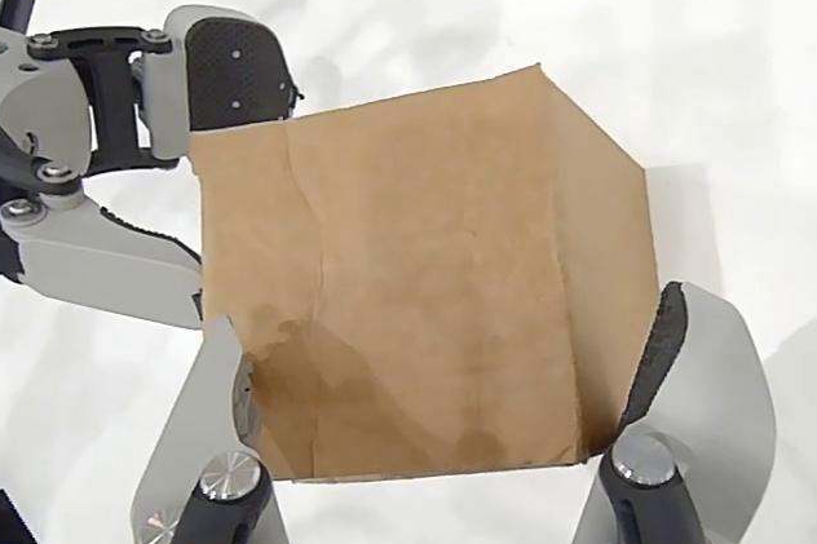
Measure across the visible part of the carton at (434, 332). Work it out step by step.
Physical size: about 7.3 cm
Edges: (411, 94), (449, 474)
Size in the image = sqrt((449 - 411)^2 + (474 - 94)^2) = 382 px
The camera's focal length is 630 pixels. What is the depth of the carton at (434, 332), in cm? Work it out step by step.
Depth = focal length * physical size / size in the image = 630 * 7.3 / 382 = 12.0 cm
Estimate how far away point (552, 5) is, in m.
0.21
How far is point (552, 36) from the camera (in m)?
0.21
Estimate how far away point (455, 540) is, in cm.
22.5
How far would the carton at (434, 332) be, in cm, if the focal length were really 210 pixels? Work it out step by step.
Depth = focal length * physical size / size in the image = 210 * 7.3 / 382 = 4.0 cm
